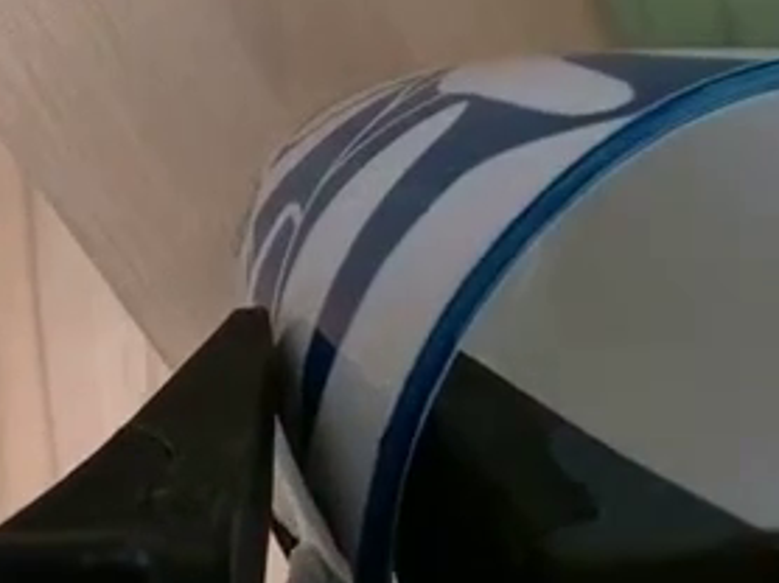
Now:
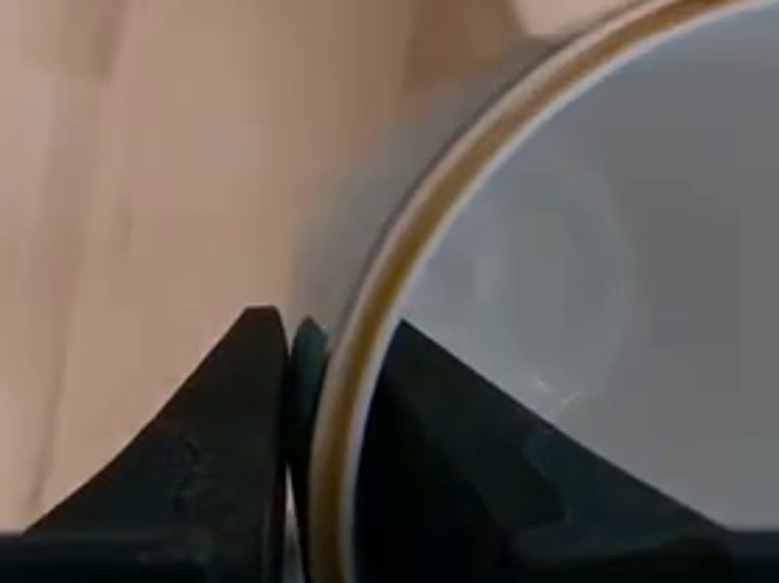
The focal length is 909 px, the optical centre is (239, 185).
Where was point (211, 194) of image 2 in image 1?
out of view
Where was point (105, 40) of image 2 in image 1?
out of view
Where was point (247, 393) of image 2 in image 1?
on the gripper
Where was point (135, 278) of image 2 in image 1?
out of view
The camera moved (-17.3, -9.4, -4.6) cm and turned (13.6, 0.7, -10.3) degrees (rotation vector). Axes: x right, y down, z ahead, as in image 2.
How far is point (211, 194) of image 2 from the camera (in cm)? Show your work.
Match in image 1: out of view, so can't triangulate
Depth: about 34.0 cm
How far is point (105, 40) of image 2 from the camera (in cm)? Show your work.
Match in image 1: out of view, so can't triangulate
Depth: about 33.4 cm
